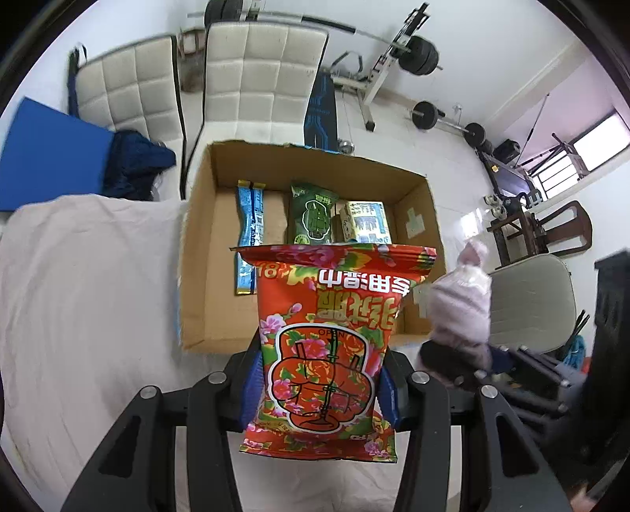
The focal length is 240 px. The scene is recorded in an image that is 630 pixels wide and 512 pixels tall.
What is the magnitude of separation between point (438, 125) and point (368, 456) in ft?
8.69

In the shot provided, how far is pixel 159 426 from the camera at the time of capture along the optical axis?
0.05m

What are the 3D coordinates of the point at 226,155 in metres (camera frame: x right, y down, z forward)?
(-0.120, -0.149, 0.281)

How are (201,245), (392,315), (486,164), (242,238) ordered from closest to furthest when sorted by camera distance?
(392,315) < (201,245) < (242,238) < (486,164)

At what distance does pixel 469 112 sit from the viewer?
1735 mm

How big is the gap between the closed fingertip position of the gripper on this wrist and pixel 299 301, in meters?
0.05

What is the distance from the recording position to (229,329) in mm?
305

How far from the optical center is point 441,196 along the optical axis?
1561 mm

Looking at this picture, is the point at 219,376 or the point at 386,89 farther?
the point at 386,89

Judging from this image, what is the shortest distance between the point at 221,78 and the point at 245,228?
66.1 cm

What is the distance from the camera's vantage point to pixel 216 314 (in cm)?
30.5

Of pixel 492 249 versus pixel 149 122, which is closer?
pixel 149 122

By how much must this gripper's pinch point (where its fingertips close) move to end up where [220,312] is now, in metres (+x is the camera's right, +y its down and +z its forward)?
(-0.131, 0.026, 0.177)

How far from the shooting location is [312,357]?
90 mm

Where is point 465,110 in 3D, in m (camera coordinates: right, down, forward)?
(1.515, -1.602, 1.716)

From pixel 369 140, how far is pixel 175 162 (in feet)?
4.32

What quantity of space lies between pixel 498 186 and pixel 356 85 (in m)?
1.69

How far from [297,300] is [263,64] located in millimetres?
840

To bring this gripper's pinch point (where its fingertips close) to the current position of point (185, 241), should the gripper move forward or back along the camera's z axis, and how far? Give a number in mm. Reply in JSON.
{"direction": "forward", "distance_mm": 92}

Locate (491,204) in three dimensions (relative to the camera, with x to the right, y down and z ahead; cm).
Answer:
(160.2, -58.2, 174.0)

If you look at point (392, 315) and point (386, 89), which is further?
point (386, 89)

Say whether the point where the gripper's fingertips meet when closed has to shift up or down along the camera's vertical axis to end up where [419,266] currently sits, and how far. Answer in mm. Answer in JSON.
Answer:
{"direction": "up", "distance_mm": 35}

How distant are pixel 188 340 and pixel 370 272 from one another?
21.1 cm

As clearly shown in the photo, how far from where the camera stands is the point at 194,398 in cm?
6.2

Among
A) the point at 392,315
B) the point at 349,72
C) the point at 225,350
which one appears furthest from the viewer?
the point at 349,72

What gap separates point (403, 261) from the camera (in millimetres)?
88

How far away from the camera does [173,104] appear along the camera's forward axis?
55.1cm
